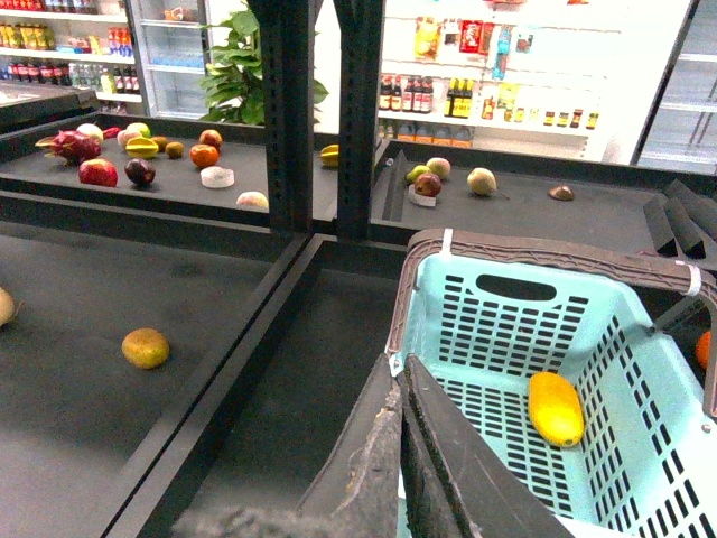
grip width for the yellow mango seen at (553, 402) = 63 mm
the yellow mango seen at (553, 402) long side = 98 mm
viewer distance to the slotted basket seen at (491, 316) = 639 mm
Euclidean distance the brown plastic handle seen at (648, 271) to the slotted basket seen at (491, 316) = 264 mm
